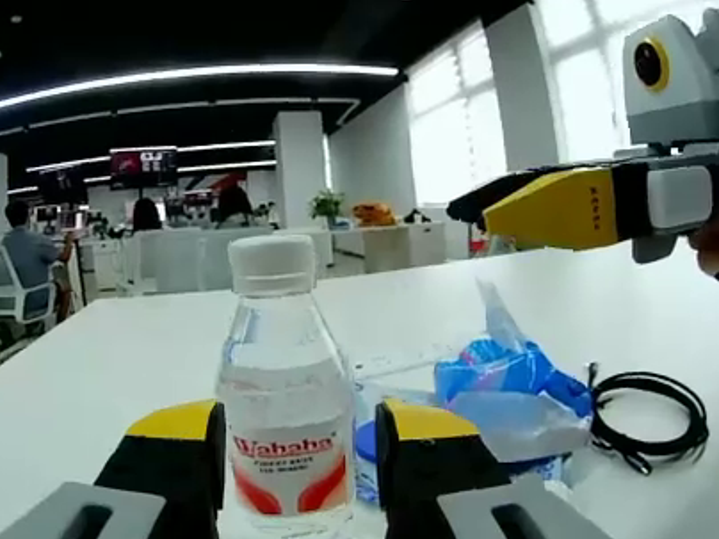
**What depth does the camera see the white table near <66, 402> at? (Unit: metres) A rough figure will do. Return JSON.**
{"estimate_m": 0.32}

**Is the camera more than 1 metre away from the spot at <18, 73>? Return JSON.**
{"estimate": true}

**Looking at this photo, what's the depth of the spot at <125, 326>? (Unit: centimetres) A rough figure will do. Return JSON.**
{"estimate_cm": 63}

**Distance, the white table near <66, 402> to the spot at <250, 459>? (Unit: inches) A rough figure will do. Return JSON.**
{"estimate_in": 14}

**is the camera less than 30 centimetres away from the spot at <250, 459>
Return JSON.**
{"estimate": true}

